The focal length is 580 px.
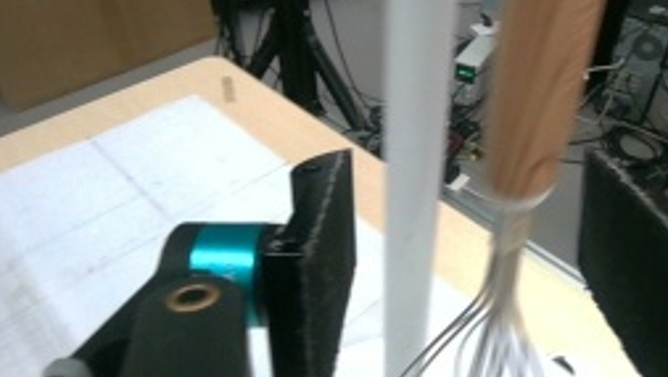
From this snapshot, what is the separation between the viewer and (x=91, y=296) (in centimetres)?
50.9

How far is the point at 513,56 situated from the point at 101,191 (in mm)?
564

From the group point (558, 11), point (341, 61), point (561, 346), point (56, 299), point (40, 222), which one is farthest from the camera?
point (341, 61)

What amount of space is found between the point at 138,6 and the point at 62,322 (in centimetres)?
168.5

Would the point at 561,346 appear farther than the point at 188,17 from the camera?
No

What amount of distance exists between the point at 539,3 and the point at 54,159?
2.101ft

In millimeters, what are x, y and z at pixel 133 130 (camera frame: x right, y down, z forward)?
(-225, -67, 684)

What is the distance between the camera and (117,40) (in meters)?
1.97

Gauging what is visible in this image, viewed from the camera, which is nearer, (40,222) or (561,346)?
(561,346)

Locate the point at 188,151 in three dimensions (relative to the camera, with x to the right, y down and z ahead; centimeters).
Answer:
(-15.5, -4.1, 64.7)

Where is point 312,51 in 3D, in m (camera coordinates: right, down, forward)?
(-0.053, -0.371, 1.561)

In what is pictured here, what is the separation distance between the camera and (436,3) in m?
0.14

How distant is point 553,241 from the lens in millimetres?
1376

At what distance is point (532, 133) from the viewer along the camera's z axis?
0.402ft

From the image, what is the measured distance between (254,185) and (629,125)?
140.0 centimetres

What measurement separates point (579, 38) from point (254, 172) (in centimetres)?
52.3

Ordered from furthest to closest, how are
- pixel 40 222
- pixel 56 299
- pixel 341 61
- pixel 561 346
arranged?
pixel 341 61 > pixel 40 222 > pixel 56 299 > pixel 561 346

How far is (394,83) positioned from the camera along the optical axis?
159 mm

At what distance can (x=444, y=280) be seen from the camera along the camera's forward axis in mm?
491

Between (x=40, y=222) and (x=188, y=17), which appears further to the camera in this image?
(x=188, y=17)

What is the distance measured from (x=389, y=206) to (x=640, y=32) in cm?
161.1

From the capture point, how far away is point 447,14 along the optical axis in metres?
0.14

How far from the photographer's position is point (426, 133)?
0.17 meters
